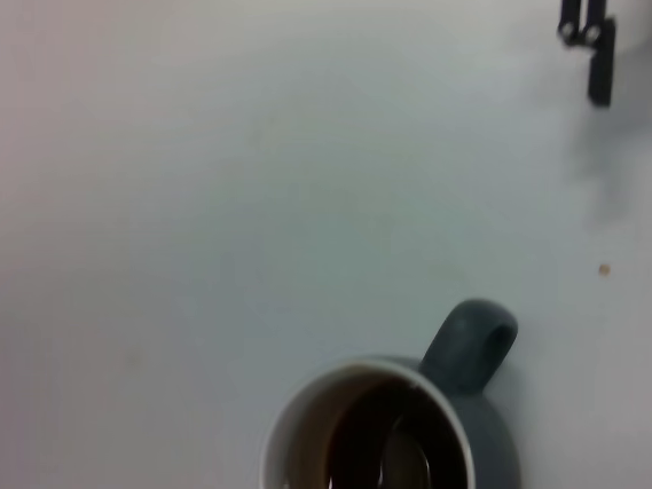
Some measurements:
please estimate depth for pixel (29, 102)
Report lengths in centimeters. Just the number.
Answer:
47
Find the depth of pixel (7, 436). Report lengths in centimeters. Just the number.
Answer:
40
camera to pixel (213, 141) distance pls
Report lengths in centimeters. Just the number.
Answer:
41
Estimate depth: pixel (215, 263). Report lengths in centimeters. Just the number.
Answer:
39
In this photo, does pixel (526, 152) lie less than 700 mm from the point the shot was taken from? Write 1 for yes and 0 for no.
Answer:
1
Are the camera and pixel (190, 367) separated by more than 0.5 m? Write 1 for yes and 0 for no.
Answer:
0
